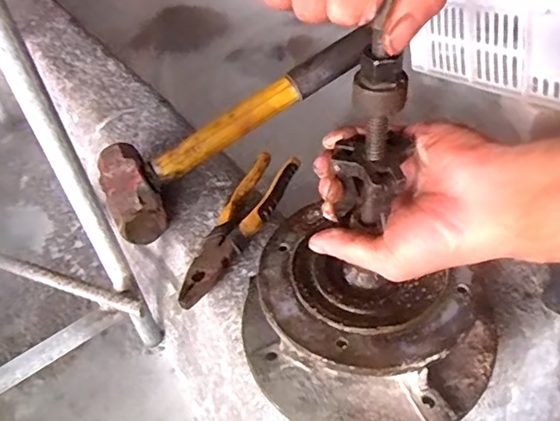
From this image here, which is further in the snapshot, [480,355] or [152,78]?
[152,78]

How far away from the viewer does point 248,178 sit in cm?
54.8

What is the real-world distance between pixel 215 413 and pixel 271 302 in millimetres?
188

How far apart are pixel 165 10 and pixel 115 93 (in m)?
0.515

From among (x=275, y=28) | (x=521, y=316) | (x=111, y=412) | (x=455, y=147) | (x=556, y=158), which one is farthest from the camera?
(x=275, y=28)

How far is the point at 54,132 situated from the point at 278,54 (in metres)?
0.679

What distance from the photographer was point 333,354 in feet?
1.105

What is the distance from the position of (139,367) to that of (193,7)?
2.805ft

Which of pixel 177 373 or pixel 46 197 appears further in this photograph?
pixel 46 197

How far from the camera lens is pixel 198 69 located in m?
1.026

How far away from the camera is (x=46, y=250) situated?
2.315ft

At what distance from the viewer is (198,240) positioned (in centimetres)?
51.7

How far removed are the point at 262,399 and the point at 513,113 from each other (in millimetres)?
607

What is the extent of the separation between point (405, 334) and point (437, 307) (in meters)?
0.031

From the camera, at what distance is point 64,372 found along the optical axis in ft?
1.915

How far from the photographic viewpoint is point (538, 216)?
26.0 centimetres

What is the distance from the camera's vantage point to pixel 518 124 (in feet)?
2.620

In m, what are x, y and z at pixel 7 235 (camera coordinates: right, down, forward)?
(-0.381, 0.034, 0.742)

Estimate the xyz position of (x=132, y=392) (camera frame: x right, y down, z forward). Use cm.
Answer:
(-15.8, 19.5, 57.0)

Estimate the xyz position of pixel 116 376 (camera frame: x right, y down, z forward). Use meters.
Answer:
(-0.179, 0.182, 0.582)

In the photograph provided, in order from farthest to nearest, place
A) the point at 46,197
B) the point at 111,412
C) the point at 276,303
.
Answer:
1. the point at 46,197
2. the point at 111,412
3. the point at 276,303

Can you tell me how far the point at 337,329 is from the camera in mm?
346

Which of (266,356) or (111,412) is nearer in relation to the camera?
(266,356)
